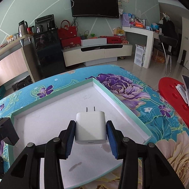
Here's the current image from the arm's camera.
Has the shallow white tray at (121, 104) got more than 80 millimetres of space between it and the camera? Answer: Yes
Determine whether the point at (27, 155) is positioned farther from the camera than the white plug adapter at (90, 128). Answer: No
Which lies at the greater depth: the point at (62, 151) or the point at (18, 104)? Answer: point at (18, 104)
Give the depth of the point at (103, 53) relative to the camera. Use mm. Just the number. Answer: 1342
How far does the point at (128, 159) lie from the point of view of this shot in mm? Just the number. Answer: 50
